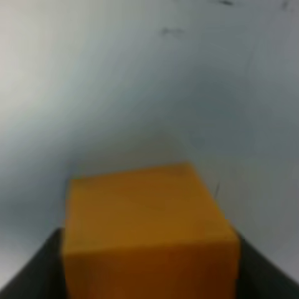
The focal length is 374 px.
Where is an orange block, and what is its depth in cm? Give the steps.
Position in the image: (147, 230)
Edge pixels: (65, 231), (234, 231)
Size in the image = 234 - 65 = 169 px
Actual size ~ 4.2 cm
Depth = focal length * actual size / size in the image = 374 * 4.2 / 169 = 9.3 cm
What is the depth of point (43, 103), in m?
0.110
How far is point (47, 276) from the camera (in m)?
0.086
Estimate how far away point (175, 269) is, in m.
0.091
